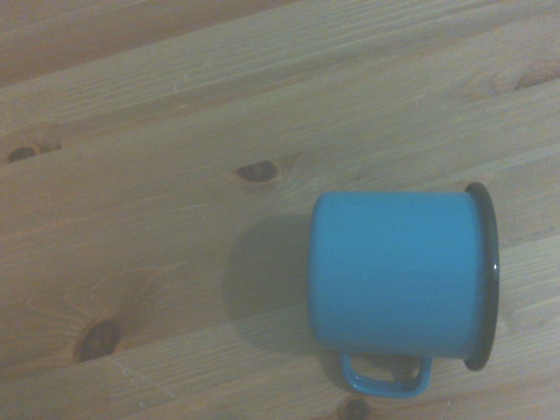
The breadth of the mug is about 3.1 in.
